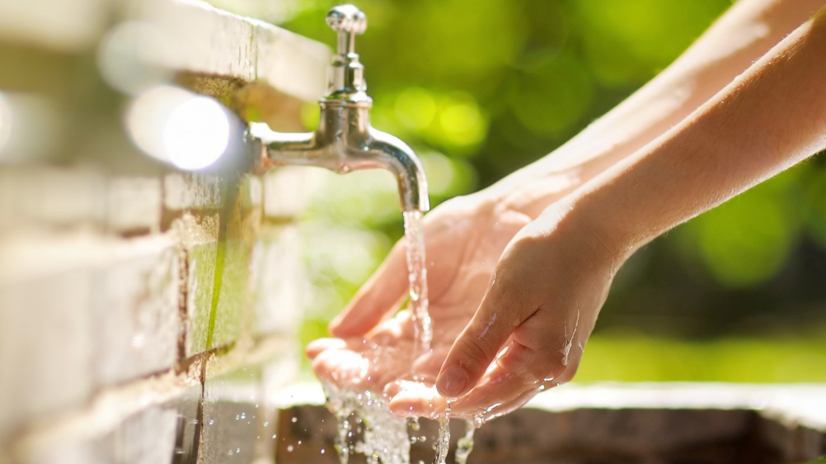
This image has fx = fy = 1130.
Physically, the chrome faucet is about 13.9 cm in length.
